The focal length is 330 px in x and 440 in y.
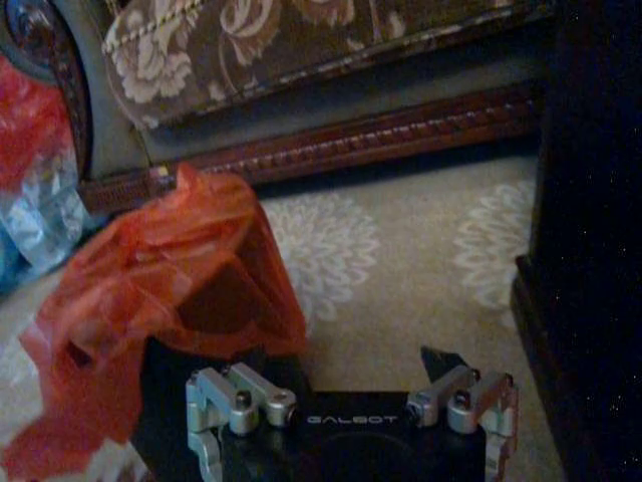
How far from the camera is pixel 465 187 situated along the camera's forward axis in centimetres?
78.9

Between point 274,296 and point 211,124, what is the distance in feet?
1.970

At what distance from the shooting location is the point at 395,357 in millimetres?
524

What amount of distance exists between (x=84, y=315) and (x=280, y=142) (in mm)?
622

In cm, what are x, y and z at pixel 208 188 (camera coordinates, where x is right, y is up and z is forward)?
(-13.8, 5.2, 38.7)

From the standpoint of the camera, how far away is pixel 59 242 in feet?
3.273

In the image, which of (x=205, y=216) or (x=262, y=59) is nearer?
(x=205, y=216)

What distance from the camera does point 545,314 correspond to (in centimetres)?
41.2

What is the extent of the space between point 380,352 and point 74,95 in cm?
92.1

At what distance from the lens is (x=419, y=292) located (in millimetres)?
604

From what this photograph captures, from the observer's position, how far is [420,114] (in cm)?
75.4

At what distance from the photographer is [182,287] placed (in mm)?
288

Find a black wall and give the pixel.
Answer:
[592, 201]

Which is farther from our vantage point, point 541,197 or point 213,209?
point 541,197

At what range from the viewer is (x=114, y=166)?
0.940 meters

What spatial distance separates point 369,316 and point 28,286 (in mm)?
1067

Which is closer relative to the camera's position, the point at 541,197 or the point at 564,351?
the point at 564,351

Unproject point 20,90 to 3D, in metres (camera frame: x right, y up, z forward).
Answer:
(-0.947, 0.365, 1.012)
